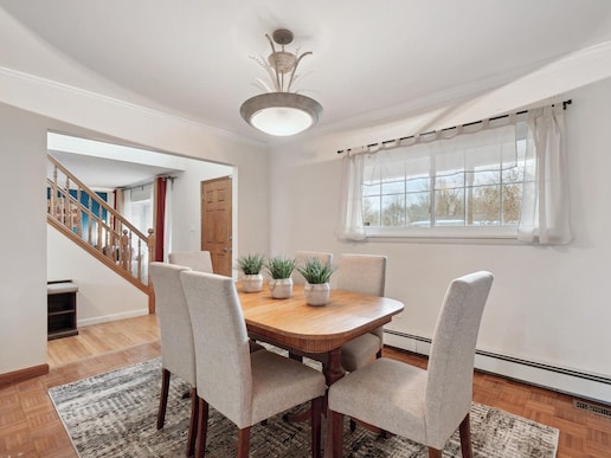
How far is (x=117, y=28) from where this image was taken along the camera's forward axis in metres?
1.97

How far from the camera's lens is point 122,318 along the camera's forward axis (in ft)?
13.7

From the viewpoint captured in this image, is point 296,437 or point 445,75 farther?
point 445,75

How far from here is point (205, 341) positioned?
1474 millimetres

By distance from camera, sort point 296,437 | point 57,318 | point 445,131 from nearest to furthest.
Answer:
1. point 296,437
2. point 445,131
3. point 57,318

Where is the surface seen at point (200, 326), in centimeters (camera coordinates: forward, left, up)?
(148, 49, -45)

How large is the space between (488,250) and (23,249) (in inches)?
145

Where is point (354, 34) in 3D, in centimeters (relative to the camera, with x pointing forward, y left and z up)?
(209, -30, 121)

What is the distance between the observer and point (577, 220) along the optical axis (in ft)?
7.70

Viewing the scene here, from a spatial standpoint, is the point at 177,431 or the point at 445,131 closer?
the point at 177,431

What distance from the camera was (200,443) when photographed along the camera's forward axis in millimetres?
1515

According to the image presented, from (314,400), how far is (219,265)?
3641 mm

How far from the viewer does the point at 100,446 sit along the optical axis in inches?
66.4

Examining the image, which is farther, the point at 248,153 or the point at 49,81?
the point at 248,153

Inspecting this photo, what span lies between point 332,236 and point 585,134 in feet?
7.41

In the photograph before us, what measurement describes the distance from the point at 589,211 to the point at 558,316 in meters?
0.77

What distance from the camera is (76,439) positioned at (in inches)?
68.5

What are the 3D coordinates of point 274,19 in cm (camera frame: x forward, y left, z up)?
(192, 19, 121)

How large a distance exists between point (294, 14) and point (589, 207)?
7.59 ft

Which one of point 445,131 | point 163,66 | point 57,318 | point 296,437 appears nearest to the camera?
point 296,437

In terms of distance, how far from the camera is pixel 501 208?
8.74 ft

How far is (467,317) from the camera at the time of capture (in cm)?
125

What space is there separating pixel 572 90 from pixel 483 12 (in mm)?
1020
